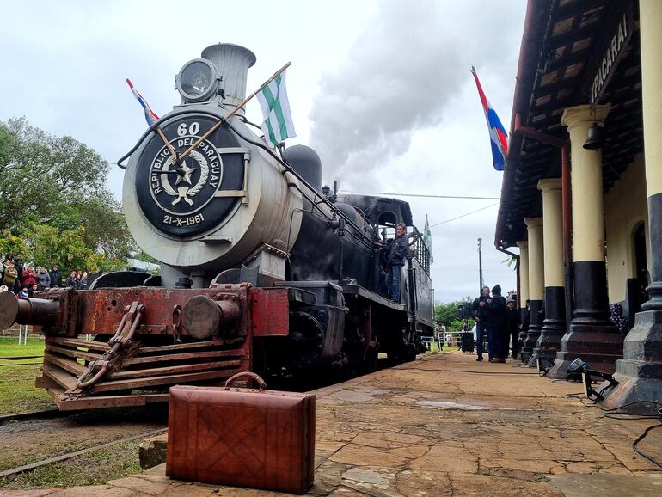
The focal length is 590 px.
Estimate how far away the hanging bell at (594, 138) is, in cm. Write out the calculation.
Edge pixels: (598, 122), (589, 149)
Real size: about 29.6 cm
Size in the image = sqrt((598 - 589)^2 + (149 - 122)^2) = 28 px
Distance from the camera = focal length * real size / size in the image = 590 * 29.6 / 28 = 623.7 cm
